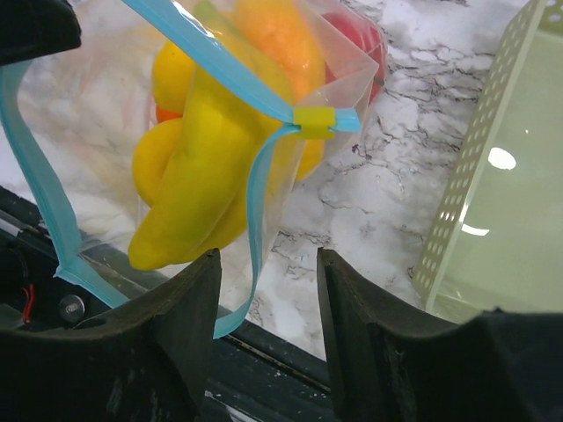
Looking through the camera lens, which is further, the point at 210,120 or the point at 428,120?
the point at 428,120

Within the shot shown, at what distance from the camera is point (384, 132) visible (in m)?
0.340

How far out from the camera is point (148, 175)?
21.0cm

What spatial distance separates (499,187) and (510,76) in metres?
0.116

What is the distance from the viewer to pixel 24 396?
0.042 m

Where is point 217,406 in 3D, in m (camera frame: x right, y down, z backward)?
(-0.072, 0.210, -0.371)

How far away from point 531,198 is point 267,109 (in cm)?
31.8

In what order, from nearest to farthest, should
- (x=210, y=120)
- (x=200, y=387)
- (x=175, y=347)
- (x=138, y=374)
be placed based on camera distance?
(x=138, y=374) → (x=175, y=347) → (x=200, y=387) → (x=210, y=120)

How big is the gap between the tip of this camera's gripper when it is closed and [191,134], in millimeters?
65

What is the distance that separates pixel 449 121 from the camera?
0.333 metres

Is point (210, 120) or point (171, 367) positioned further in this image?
point (210, 120)

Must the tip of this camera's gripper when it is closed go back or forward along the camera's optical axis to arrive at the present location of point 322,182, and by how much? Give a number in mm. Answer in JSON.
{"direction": "forward", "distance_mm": 200}

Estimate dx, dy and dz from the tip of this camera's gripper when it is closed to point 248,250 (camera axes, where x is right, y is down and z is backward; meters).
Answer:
(-0.032, 0.019, -0.213)

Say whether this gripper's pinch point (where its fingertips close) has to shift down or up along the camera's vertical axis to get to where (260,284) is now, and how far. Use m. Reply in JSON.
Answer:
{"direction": "down", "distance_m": 0.055}

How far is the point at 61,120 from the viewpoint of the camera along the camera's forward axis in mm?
378

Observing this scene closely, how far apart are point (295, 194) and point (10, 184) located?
32.6 centimetres

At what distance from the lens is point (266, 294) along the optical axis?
0.361 m

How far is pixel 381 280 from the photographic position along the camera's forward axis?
1.139 ft

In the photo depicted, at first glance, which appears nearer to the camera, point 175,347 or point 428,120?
point 175,347

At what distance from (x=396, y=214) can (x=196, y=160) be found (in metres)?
0.242

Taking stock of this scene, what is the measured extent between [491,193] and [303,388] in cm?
27.3

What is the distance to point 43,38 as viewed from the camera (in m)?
0.106

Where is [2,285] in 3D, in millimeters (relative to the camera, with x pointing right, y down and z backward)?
(-303, 77, -365)

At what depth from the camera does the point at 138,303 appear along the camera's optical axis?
0.290 feet

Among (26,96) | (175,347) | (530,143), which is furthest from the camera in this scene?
(26,96)

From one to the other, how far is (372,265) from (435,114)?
0.161m

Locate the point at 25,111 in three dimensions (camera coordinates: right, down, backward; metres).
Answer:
(-0.291, -0.115, -0.383)
